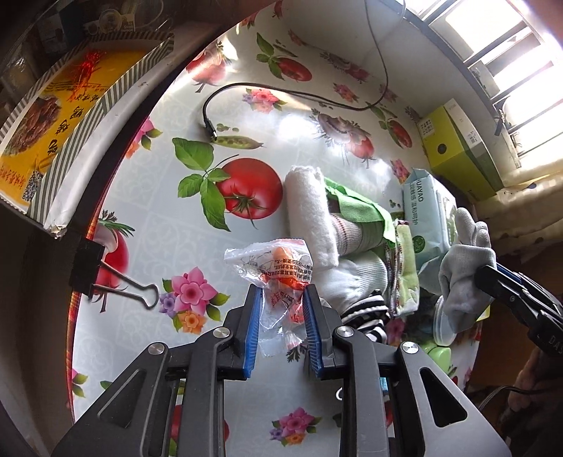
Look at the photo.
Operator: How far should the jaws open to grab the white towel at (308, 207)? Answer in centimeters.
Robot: 3.8 centimeters
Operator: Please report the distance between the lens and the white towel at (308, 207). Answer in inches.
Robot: 7.4 inches
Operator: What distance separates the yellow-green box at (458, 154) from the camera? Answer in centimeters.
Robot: 30.2 centimeters
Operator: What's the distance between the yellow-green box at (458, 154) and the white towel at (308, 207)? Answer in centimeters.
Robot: 38.0 centimeters
